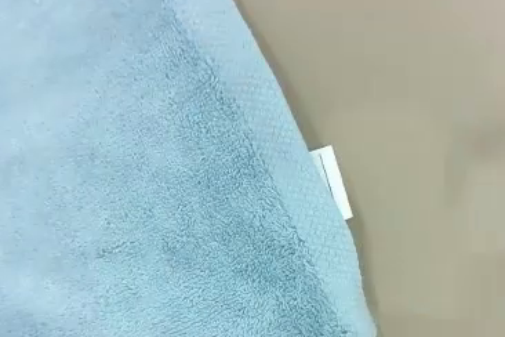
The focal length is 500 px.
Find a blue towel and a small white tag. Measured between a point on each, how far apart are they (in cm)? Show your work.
Blue towel: at (116, 213), depth ≈ 19.2 cm
Small white tag: at (324, 158), depth ≈ 19.5 cm
Offset in the image plane ≈ 8.7 cm
Depth offset = 19.5 - 19.2 = 0.3 cm
Straight-line distance = sqrt(offset in the image plane^2 + depth offset^2) = sqrt(8.7^2 + 0.3^2) = 8.7 cm
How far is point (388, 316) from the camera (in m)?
0.21
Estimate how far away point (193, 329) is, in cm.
20.5
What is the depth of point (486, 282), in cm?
21.2
